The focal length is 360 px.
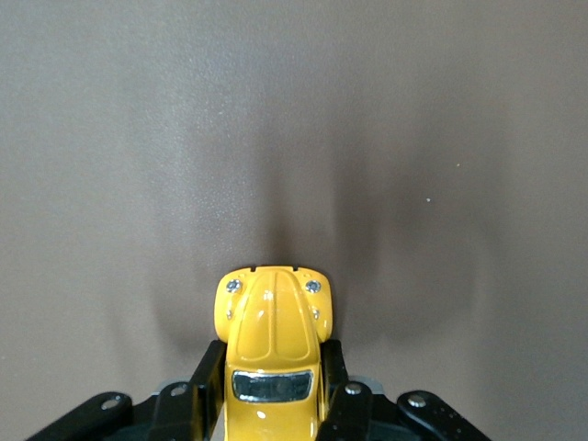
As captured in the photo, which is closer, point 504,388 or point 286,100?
point 286,100

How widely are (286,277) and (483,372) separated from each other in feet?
0.357

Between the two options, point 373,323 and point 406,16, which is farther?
point 373,323

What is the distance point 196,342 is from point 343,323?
67 mm

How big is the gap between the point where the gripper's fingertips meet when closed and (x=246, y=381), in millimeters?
41

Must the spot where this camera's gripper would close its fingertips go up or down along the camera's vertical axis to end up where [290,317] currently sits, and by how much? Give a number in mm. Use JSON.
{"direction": "up", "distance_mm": 28}

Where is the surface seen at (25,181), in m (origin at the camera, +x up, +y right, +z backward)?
(0.018, -0.111, -0.144)

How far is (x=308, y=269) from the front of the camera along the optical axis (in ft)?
0.493

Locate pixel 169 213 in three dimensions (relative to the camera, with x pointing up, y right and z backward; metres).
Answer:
(0.005, -0.053, -0.148)

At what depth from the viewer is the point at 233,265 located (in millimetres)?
153

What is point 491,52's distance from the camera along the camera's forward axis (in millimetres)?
140

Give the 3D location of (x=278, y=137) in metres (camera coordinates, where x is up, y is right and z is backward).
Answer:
(0.035, -0.007, -0.144)

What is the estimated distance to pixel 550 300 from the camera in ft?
0.527

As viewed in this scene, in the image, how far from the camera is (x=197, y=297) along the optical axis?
15.5 cm

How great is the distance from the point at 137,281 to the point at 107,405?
0.189 feet

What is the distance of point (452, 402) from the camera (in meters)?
0.169

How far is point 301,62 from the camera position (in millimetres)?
138

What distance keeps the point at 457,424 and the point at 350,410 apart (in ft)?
0.096

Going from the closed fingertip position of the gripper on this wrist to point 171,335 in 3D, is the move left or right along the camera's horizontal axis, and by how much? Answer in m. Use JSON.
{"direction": "left", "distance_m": 0.046}

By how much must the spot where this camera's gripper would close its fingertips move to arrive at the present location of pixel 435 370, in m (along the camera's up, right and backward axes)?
(-0.006, 0.075, -0.001)

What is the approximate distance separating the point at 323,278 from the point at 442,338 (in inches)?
2.55

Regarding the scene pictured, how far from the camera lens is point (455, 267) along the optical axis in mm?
156

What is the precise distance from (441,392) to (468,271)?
6.1 cm

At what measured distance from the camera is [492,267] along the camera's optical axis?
0.157 m
